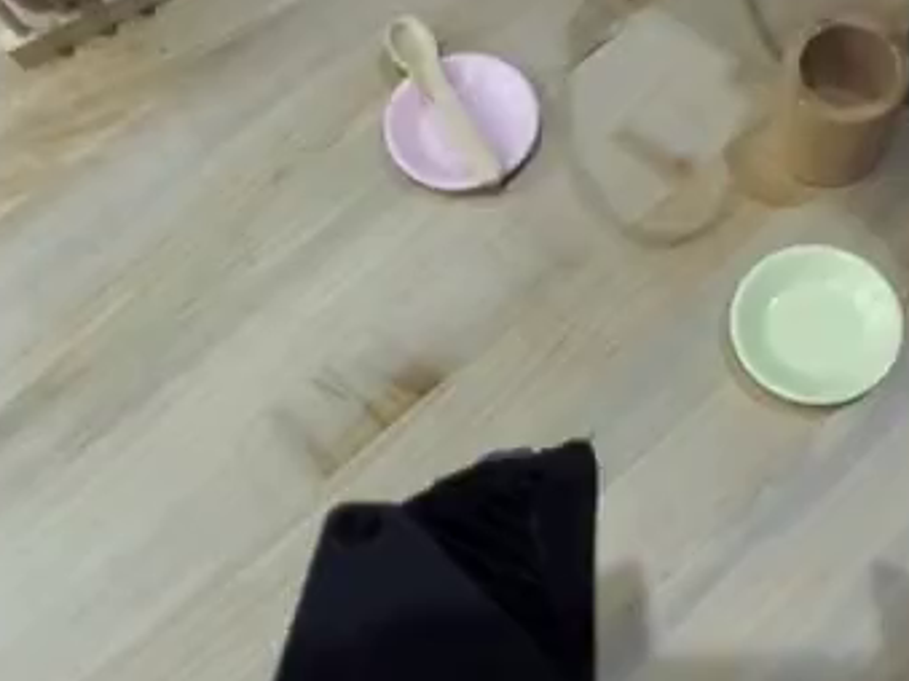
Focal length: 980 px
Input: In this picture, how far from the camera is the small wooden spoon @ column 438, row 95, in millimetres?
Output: 503 mm
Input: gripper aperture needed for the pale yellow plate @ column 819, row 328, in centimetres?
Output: 8.0 cm
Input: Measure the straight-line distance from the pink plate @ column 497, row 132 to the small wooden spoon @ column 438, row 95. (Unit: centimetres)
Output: 3.7 cm
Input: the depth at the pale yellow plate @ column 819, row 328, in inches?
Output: 18.1 in
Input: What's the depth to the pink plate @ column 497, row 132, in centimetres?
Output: 49.9 cm
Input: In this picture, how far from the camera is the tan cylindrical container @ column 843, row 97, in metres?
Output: 0.478 m
